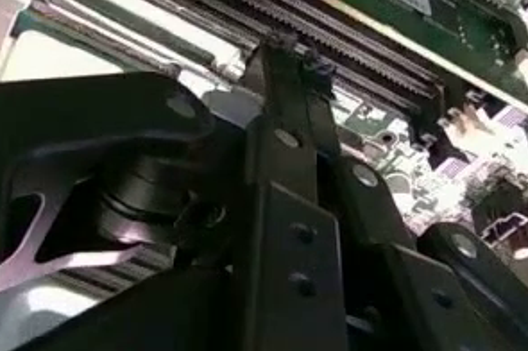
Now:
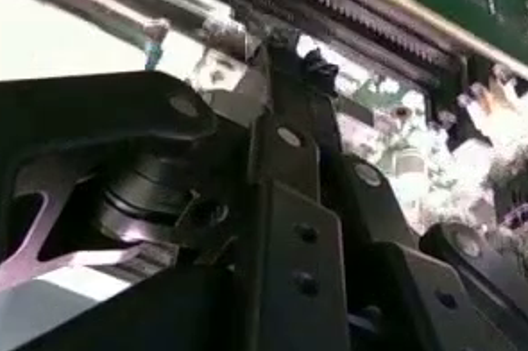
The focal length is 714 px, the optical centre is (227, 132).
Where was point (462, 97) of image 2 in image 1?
[441, 120]
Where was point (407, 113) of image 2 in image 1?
[392, 139]
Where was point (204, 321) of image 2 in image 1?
on the gripper
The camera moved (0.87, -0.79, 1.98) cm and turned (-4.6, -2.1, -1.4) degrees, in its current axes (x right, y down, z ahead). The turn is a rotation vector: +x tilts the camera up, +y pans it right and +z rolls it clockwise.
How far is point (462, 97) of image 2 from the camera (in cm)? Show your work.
In image 1: (441, 120)
Lens distortion: small
Without the rotation = (441, 120) rotated by (4.6, 2.1, 1.4) degrees = (472, 68)
Shift in y = 68 - 97 = -29 px
Pixels from centre = 68 - 132 = -64 px
Depth = (focal length × move down - pixels from centre × move ahead) / shift = (714 × (-0.79) - (-64) × 1.98) / (-29) = (-564.06 - (-126.72)) / (-29) = -437.34 / (-29) = 15.1 cm
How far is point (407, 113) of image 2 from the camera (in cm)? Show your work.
In image 1: (392, 139)
Lens distortion: small
Without the rotation = (392, 139) rotated by (4.6, 2.1, 1.4) degrees = (421, 86)
Shift in y = 86 - 113 = -27 px
Pixels from centre = 86 - 132 = -46 px
Depth = (focal length × move down - pixels from centre × move ahead) / shift = (714 × (-0.79) - (-46) × 1.98) / (-27) = (-564.06 - (-91.08)) / (-27) = -472.98 / (-27) = 17.5 cm
